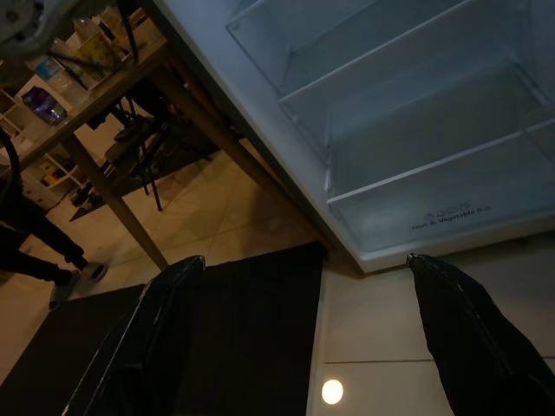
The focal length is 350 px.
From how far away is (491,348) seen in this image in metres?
0.070

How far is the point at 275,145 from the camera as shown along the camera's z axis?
679mm

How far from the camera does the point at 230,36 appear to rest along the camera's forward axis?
0.654 meters

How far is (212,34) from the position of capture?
0.605 metres

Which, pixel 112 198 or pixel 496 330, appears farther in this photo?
pixel 112 198

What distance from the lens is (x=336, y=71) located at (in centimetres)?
66.2

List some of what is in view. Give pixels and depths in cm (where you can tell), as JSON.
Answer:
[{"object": "dark mat", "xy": [216, 347]}, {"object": "wooden table", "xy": [94, 111], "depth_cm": 82.7}]

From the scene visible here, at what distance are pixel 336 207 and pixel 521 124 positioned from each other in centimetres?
36.6

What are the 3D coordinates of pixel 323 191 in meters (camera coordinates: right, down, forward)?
(0.098, -0.021, 0.784)

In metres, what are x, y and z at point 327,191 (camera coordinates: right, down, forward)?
(0.106, -0.024, 0.788)

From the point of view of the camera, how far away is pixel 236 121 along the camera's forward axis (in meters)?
0.646

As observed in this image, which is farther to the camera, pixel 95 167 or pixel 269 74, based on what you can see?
pixel 95 167

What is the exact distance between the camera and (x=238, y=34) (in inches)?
26.57

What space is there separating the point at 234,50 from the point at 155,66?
226 mm

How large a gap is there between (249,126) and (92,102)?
1.449 feet

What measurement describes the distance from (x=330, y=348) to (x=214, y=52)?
694 mm

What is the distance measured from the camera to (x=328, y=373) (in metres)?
0.802

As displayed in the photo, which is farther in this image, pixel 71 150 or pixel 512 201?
pixel 71 150
